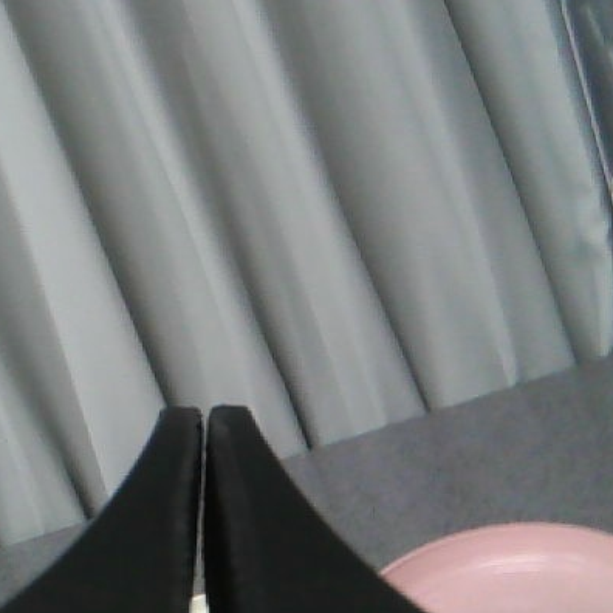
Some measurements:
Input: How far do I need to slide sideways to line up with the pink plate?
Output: right: 20.3 cm
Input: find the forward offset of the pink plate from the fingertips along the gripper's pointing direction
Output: 25.6 cm
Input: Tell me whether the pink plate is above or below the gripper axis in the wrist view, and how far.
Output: down: 27.3 cm
